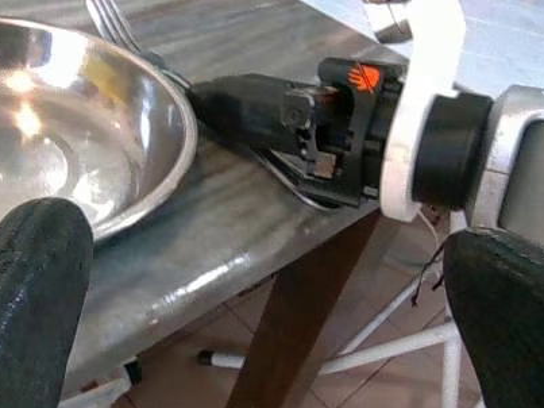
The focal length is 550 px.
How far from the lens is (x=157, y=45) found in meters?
0.324

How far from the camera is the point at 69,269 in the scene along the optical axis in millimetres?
85

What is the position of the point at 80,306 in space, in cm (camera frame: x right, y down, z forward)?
(-3.3, 1.8, 9.3)

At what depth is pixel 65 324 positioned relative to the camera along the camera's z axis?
0.273ft

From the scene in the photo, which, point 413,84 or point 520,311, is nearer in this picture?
point 520,311

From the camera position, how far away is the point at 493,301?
87mm

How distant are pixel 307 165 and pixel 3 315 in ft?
0.579

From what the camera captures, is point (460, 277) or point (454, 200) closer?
point (460, 277)

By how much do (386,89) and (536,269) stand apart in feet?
0.458

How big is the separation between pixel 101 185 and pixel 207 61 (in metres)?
0.137

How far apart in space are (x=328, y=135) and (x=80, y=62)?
0.399 feet

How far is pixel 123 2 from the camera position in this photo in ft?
1.202

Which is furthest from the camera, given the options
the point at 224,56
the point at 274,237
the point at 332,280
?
the point at 332,280

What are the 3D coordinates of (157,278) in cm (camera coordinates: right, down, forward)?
(-3.9, 2.6, 18.6)

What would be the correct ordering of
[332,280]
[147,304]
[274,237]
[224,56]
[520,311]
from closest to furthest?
[520,311]
[147,304]
[274,237]
[224,56]
[332,280]

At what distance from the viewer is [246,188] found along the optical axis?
0.759 ft

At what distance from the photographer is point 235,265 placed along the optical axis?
0.659 feet

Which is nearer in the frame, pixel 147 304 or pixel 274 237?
pixel 147 304

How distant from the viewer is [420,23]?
0.207 meters

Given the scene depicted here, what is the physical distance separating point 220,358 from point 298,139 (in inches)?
29.78

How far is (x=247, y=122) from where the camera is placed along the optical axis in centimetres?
23.8

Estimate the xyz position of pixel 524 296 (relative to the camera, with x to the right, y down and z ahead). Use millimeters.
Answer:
(35, 13, 79)

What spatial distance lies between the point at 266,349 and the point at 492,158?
40.4cm
